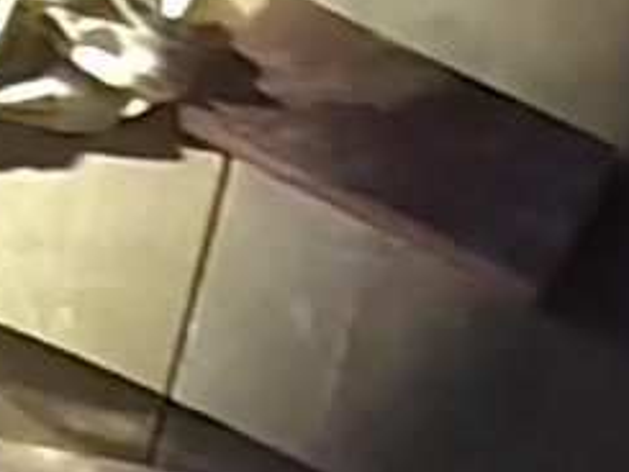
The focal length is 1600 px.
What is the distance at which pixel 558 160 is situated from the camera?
2.260 ft

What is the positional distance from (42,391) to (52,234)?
0.243 ft

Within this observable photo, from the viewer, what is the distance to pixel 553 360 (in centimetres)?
65.6

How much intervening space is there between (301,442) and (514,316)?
0.334ft

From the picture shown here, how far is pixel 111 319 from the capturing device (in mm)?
668

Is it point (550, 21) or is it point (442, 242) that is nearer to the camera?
point (442, 242)

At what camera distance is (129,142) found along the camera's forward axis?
707 millimetres

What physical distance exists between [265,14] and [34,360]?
0.189 metres

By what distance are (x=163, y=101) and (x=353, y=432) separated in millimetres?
172

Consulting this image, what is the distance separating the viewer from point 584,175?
685mm

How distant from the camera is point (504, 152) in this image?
2.274 feet

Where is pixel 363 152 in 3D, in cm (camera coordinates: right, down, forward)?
(2.1, -3.6, 69.5)

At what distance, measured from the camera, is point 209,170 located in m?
0.706

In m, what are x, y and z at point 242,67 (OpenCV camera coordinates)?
(-0.032, -0.075, 0.712)

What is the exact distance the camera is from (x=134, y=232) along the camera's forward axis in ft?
2.264

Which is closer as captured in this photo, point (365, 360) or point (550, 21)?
point (365, 360)

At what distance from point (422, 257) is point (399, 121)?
0.063 metres

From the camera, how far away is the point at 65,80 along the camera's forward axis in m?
0.714

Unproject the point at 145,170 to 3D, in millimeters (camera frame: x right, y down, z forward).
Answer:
(-74, -29, 703)
